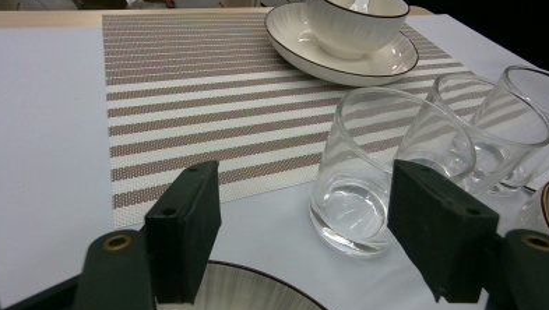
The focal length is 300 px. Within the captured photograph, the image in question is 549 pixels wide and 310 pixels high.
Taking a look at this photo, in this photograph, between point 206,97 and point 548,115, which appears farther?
point 206,97

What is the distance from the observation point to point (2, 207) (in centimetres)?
18.3

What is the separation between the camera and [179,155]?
231 mm

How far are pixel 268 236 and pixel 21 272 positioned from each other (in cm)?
13.5

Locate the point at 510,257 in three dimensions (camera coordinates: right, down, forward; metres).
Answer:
(0.048, 0.021, 0.059)

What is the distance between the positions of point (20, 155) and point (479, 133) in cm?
29.1

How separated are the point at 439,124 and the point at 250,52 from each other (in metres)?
0.24

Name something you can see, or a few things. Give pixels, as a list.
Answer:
- glass (365, 175)

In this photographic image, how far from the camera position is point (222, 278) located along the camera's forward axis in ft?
0.45

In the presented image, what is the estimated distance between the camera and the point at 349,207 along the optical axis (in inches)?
6.56

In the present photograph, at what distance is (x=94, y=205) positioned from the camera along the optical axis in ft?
0.63

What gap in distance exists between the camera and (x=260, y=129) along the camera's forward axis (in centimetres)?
26.6

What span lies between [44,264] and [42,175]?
2.61 inches

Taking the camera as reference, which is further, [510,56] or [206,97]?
[510,56]

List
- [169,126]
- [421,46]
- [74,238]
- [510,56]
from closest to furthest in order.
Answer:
[74,238], [169,126], [421,46], [510,56]

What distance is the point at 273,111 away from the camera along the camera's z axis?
28.6 cm

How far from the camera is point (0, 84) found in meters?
0.26

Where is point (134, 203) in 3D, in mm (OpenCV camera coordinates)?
(-91, 32, 198)
